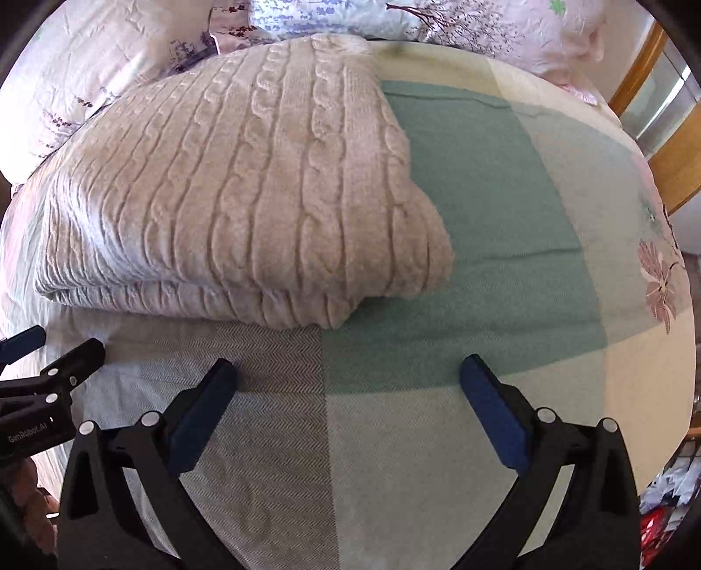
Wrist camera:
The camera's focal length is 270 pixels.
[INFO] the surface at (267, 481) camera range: 11.5cm.
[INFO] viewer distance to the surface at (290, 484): 11.5cm.
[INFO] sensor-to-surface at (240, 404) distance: 12.7cm.
